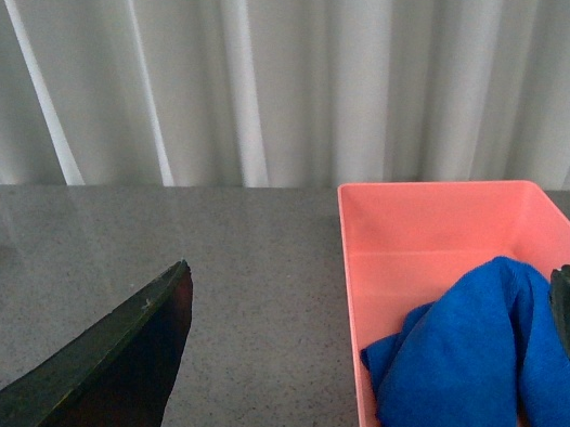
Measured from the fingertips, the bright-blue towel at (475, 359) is 29.7cm away.
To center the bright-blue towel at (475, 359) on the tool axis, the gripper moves 11.0cm right and 23.0cm down.
